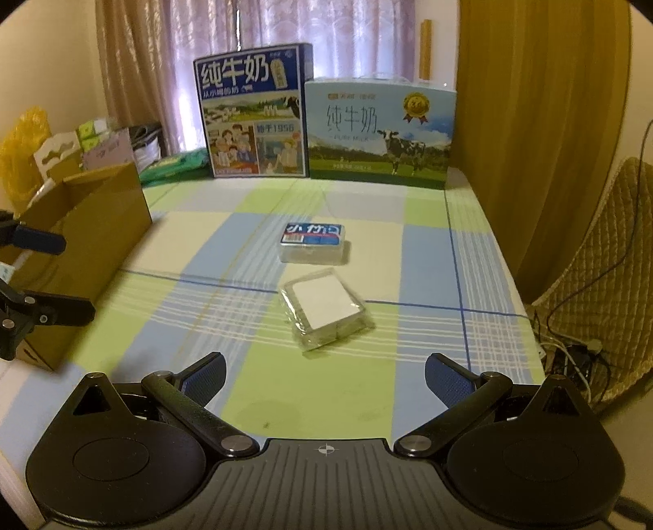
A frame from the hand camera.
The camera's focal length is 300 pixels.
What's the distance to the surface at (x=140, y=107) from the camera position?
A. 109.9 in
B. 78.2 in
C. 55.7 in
C
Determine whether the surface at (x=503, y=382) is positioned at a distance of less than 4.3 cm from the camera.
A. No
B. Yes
A
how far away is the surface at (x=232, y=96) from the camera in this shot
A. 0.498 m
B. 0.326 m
A
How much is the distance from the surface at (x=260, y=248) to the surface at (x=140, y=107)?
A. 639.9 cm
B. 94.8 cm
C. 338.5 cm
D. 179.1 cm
D
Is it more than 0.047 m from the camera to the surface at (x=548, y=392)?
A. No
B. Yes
B
